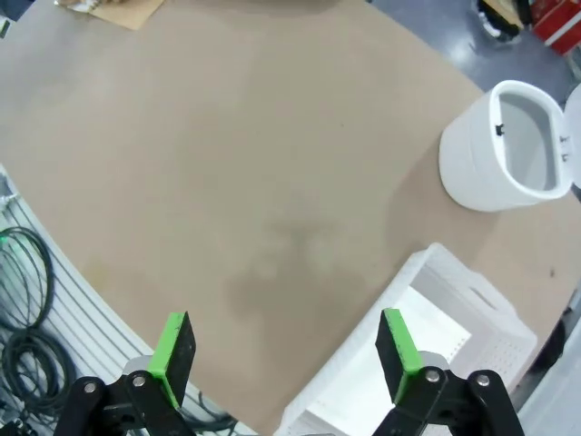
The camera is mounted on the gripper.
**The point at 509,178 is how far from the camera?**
About 10.7 in

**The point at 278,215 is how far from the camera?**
About 15.9 in

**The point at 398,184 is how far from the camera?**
About 16.0 in

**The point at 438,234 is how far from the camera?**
About 15.8 in

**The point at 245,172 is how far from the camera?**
About 16.1 in

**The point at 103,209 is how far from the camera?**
About 16.0 in

